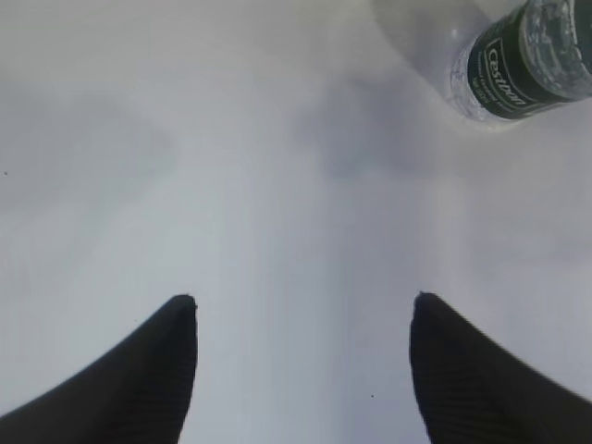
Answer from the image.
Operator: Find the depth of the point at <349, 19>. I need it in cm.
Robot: 28.5 centimeters
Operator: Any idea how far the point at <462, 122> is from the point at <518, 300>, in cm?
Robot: 12.1 centimeters
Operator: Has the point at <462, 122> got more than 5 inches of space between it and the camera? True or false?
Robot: true
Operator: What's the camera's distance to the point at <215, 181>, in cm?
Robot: 27.6 centimeters
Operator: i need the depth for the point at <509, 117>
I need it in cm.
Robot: 26.9 centimeters
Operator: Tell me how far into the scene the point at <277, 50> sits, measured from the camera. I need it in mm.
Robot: 280 millimeters
